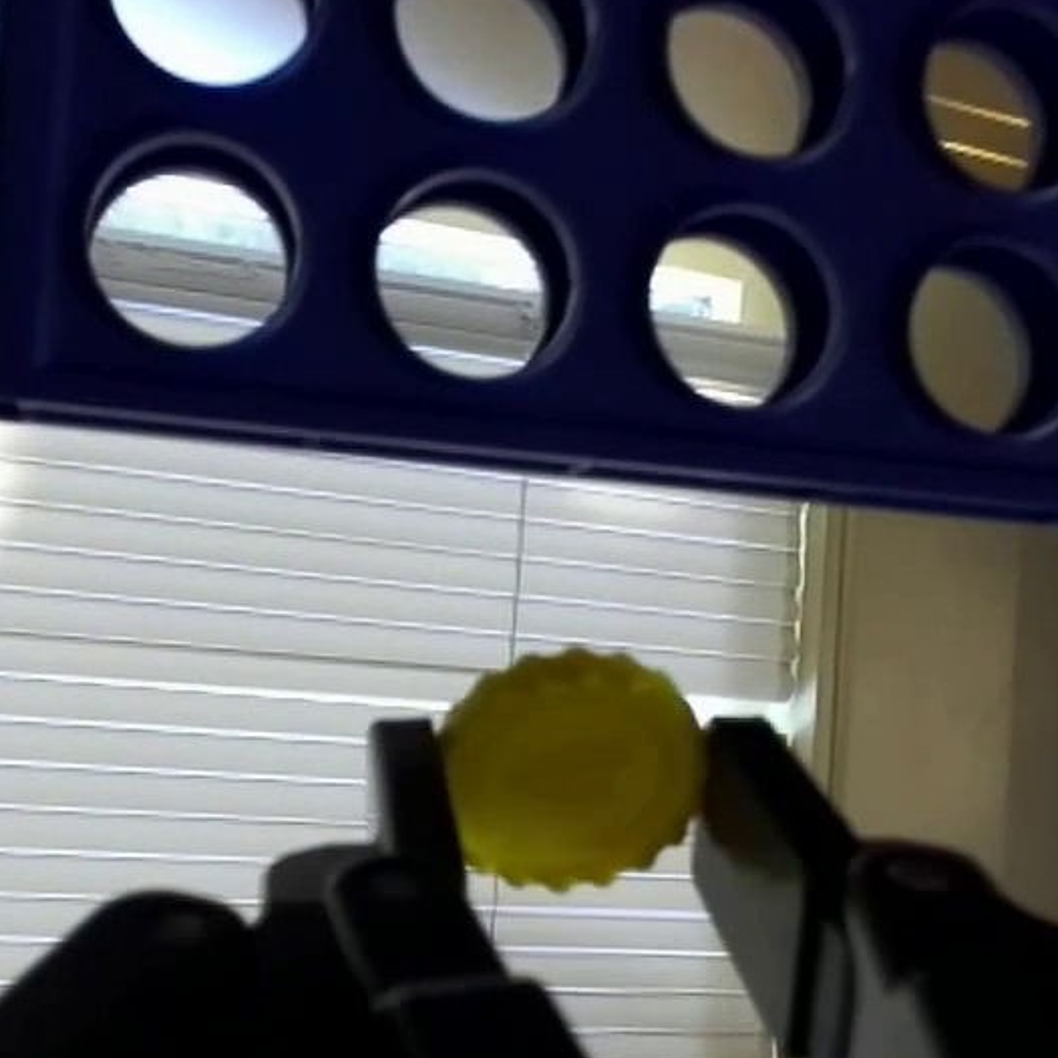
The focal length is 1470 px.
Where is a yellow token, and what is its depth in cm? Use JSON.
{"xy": [568, 741], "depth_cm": 16.2}
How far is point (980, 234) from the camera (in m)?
0.19
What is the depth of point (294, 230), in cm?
18.0
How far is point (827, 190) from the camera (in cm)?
19.0
